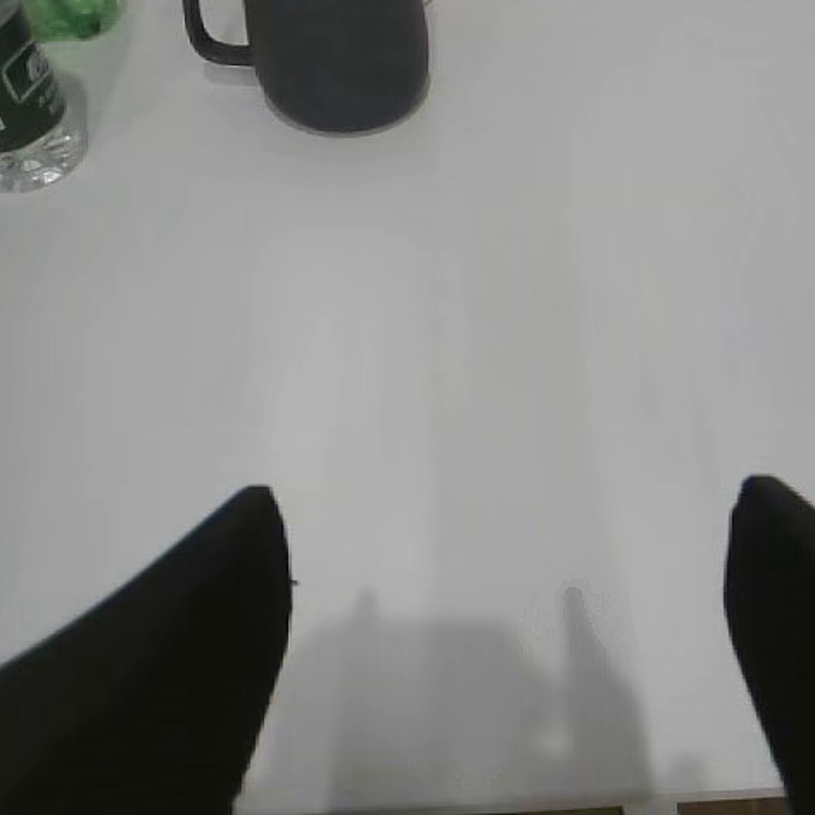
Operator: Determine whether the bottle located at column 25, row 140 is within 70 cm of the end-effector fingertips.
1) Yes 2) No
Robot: 1
